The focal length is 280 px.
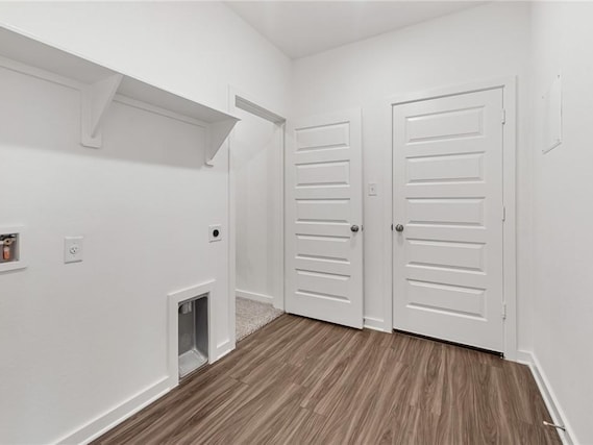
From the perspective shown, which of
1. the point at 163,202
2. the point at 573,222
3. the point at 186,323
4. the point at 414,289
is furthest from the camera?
the point at 414,289

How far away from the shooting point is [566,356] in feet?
4.66

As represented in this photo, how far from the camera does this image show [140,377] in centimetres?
160

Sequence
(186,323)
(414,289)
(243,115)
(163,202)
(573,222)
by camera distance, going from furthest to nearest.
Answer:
1. (243,115)
2. (414,289)
3. (186,323)
4. (163,202)
5. (573,222)

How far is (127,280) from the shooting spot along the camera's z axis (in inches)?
60.2

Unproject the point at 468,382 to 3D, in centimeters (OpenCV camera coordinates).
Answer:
(112, 105, 185)

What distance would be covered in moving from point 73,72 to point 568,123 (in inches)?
90.5

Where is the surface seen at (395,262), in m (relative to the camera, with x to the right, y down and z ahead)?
(0.88, 0.36, 2.54)

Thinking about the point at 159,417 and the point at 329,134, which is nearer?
the point at 159,417

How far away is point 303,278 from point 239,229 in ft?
3.71

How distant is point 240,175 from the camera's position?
3.49 metres

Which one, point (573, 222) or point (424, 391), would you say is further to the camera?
point (424, 391)

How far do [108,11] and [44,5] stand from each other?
0.96 ft

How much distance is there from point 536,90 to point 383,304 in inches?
77.5

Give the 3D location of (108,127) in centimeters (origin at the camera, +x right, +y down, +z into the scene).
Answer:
(-97, -49, 143)

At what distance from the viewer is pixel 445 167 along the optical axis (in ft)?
7.56

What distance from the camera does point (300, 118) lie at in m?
2.88

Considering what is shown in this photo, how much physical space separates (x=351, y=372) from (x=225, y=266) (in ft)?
3.89

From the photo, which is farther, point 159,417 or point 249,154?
point 249,154

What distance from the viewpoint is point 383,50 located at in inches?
101

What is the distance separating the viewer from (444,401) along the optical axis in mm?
1677

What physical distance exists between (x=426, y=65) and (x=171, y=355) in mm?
2947

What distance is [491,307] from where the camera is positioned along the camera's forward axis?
7.20ft
